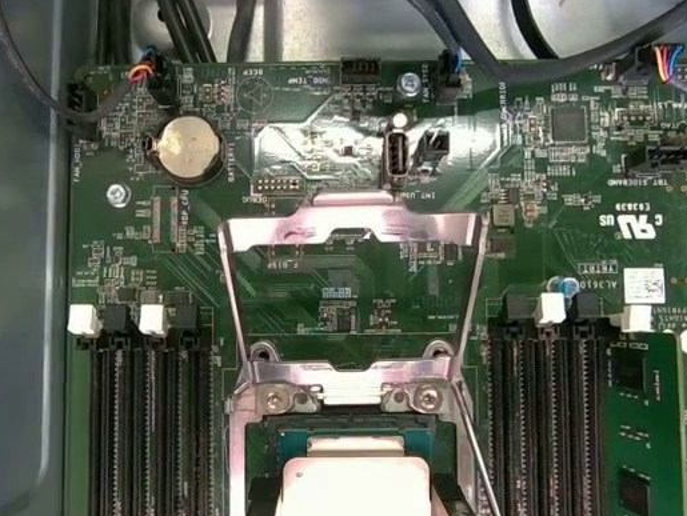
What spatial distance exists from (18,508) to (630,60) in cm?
22.6

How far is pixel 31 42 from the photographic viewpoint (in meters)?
0.153

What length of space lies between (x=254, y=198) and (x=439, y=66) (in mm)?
71

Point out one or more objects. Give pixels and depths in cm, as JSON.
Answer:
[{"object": "cpu cover", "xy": [355, 232], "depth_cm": 17.1}, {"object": "green motherboard", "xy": [303, 130], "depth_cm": 17.3}]

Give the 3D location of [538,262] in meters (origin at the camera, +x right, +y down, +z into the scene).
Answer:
(0.062, 0.001, 0.171)

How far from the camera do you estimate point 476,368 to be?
0.165 m

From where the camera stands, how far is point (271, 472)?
6.06 inches

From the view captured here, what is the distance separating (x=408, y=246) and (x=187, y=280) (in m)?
0.071

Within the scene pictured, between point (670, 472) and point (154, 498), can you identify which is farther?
point (154, 498)

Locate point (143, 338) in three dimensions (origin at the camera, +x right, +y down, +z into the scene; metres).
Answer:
(-0.060, 0.024, 0.155)

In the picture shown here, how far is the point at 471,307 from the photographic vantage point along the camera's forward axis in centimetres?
16.8

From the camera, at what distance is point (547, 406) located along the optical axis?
0.162 meters

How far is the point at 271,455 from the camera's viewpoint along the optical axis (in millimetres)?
155

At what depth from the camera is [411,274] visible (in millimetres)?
169

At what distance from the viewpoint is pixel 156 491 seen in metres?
0.158

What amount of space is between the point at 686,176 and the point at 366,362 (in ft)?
0.393

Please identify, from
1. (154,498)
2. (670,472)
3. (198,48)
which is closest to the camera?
(670,472)

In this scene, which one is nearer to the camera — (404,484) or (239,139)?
(404,484)
